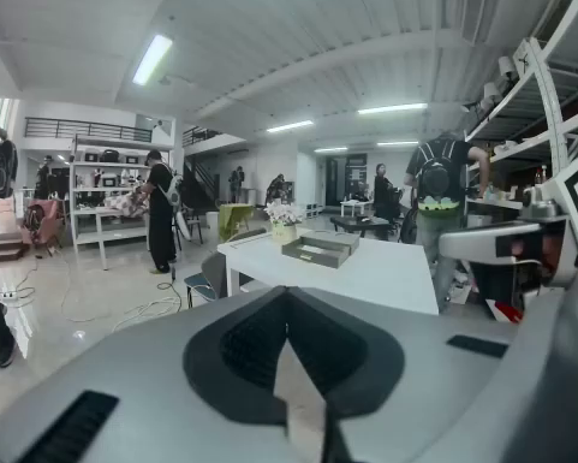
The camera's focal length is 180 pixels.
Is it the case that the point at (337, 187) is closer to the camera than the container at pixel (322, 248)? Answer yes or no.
no

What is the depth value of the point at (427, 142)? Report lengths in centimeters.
121.1

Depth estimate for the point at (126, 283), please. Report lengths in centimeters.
159.2

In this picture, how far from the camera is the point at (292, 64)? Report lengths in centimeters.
193.6

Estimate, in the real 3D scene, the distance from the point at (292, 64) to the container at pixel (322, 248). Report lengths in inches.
106.3

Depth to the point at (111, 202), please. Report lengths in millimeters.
2002

